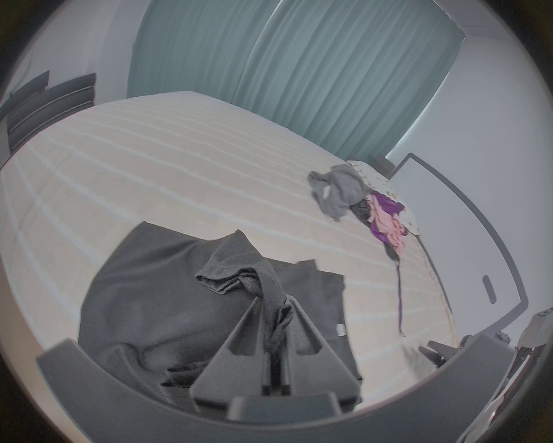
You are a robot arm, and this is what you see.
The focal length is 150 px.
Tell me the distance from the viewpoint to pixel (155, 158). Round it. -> ~10in.
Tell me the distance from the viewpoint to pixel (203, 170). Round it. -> ~12in.
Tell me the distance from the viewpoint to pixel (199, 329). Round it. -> ~4in.
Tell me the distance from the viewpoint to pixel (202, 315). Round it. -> ~5in.
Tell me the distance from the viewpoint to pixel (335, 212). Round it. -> ~15in.
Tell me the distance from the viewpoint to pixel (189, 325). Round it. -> ~4in.
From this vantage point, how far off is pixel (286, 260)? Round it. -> ~10in.
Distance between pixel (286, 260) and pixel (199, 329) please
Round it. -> ~7in.
